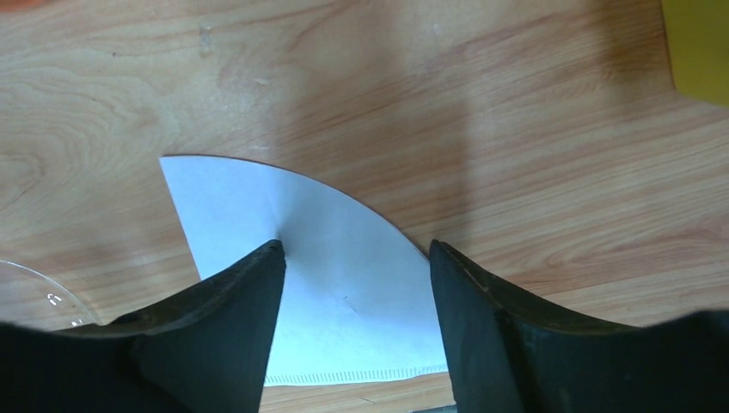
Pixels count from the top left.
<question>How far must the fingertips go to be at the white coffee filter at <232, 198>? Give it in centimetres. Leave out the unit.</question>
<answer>4.9</answer>
